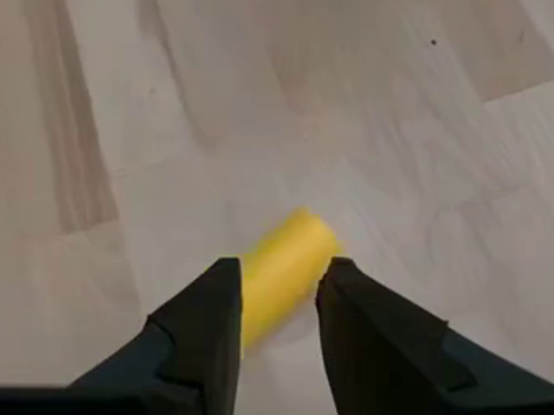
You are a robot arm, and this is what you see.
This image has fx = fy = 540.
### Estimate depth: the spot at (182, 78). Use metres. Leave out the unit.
0.269

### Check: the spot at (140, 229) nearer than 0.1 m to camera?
no

